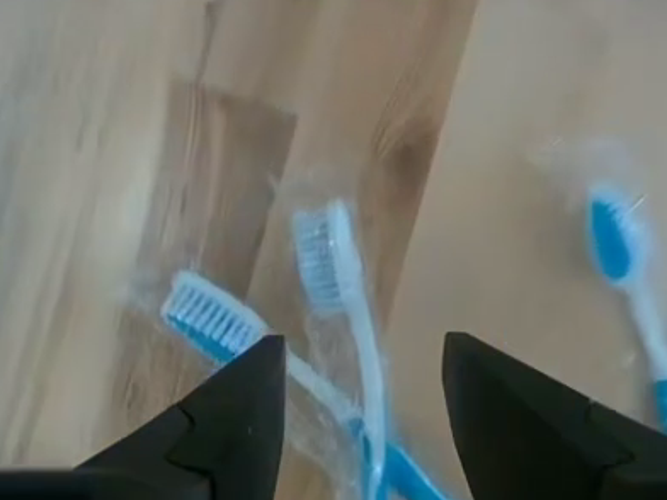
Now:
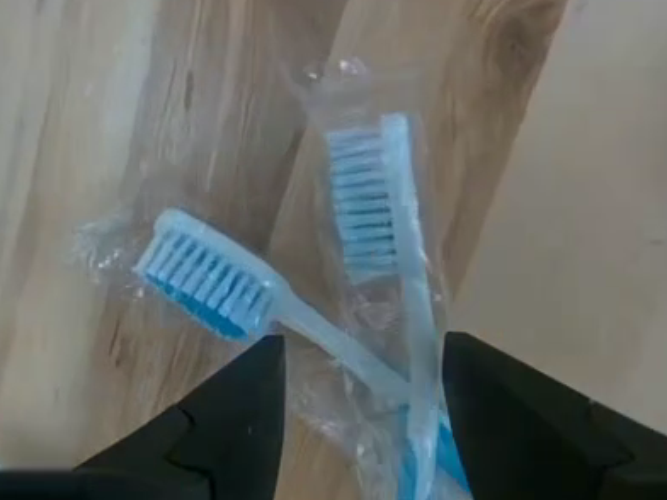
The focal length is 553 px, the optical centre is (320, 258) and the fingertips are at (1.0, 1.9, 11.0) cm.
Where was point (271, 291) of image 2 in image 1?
[256, 328]
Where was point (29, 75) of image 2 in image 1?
[68, 194]
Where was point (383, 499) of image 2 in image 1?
out of view
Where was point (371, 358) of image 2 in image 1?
[326, 382]
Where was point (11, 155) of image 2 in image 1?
[52, 249]
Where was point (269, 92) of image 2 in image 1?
[242, 198]
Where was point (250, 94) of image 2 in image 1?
[228, 200]
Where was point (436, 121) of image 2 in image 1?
[359, 216]
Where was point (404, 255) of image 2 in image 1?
[353, 298]
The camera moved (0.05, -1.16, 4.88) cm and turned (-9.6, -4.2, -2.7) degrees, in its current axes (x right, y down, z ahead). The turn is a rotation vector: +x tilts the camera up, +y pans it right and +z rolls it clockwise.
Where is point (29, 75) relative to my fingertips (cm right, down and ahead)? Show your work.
Same point in image 1: (68, 194)
Lens distortion: small
Without the rotation = (68, 194) rotated by (9.6, 4.2, 2.7) degrees = (113, 90)
Parallax in x = 113 - 29 = 84 px
Pixels from centre = 113 - 320 = -207 px
Depth = (focal length * move right - pixels from centre * move ahead) / parallax = (553 * 0.05 - (-207) * 4.88) / 84 = (27.65 - (-1010.16)) / 84 = 1037.81 / 84 = 12.4 cm
Right of the camera = (x - centre x) * depth / focal length = (29 - 320) * 12.4 / 553 = -6.5 cm
Down from the camera = (y - centre y) * depth / focal length = (75 - 258) * 12.4 / 553 = -4.1 cm
Offset = (right, down, depth) - fingertips = (-6.5, -4.1, 12.4) - (1.0, 1.9, 11.0) = (-7.5, -6.0, 1.4) cm
Between the fingers? no
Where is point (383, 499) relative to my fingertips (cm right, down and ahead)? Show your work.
Same point in image 1: out of view, so can't triangulate
Estimated depth: about 13.5 cm
Right of the camera = (x - centre x) * depth / focal length = (383 - 320) * 13.5 / 553 = 1.5 cm
Down from the camera = (y - centre y) * depth / focal length = (499 - 258) * 13.5 / 553 = 5.9 cm
Offset = (right, down, depth) - fingertips = (1.5, 5.9, 13.5) - (1.0, 1.9, 11.0) = (0.5, 4.0, 2.5) cm
Between the fingers? no
